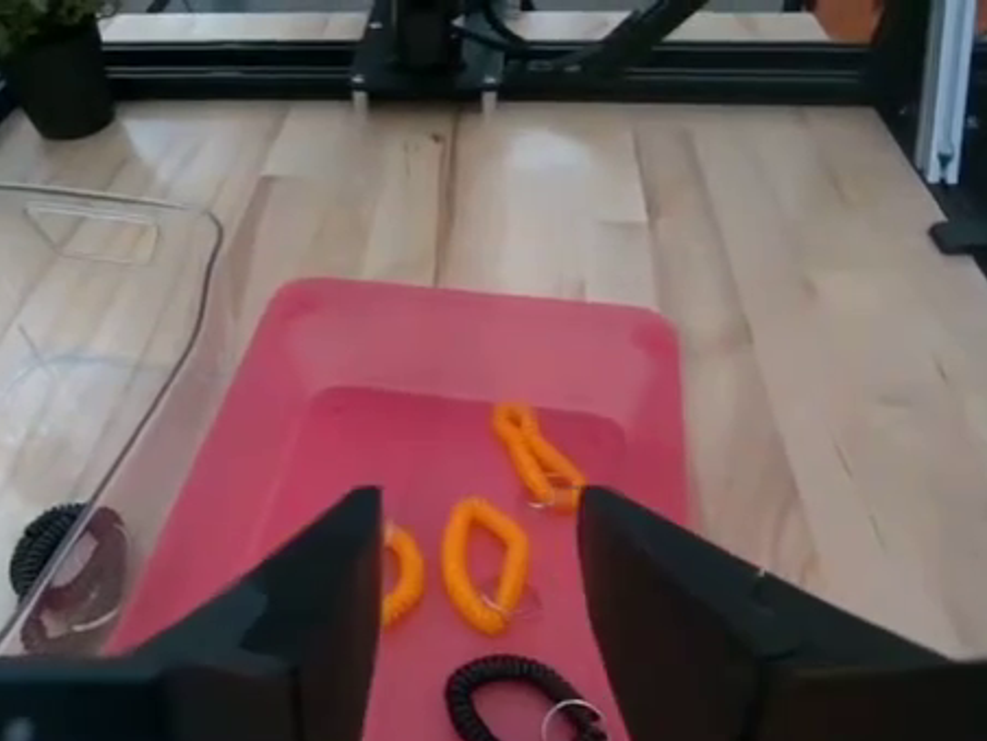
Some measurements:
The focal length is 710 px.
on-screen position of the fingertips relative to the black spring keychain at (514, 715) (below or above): above
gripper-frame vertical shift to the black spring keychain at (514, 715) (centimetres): 15.0 down
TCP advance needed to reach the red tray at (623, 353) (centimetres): 25.0
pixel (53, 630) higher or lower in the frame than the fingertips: lower
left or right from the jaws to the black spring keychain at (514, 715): right
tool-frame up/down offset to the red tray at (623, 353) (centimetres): 4.4 down
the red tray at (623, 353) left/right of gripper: right
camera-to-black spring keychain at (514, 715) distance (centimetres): 26.9
